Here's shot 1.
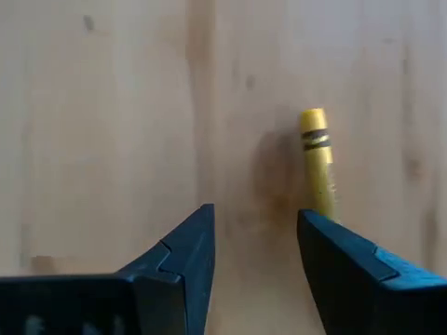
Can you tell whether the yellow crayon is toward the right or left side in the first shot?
Right.
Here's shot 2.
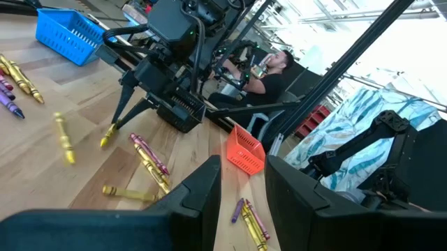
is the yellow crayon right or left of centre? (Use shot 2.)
Left.
